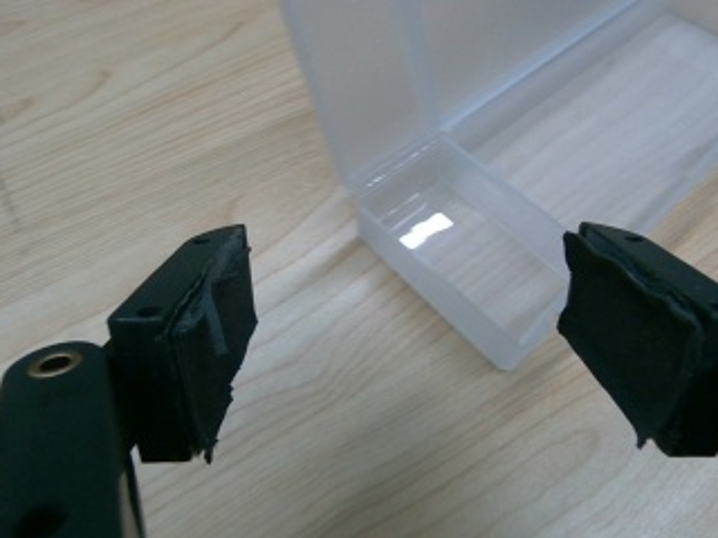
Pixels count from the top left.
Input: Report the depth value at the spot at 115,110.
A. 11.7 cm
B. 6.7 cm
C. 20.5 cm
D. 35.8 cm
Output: C.
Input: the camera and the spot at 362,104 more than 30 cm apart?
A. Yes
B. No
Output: B.
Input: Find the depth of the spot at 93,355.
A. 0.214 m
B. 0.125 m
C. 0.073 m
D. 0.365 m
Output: C.
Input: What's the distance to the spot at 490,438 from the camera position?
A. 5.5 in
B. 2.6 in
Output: A.
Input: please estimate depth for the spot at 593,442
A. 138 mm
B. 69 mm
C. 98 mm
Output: A.
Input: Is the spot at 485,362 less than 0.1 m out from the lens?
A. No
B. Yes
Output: A.
